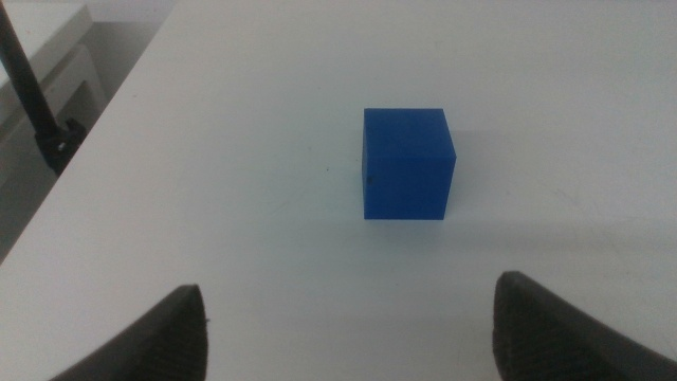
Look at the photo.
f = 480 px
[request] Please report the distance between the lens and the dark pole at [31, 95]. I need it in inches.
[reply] about 16.7in
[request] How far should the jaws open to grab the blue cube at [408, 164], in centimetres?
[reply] about 4.9cm
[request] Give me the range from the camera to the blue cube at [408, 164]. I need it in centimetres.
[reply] about 25.7cm
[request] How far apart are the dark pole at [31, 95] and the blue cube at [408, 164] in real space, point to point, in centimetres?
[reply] about 36.0cm
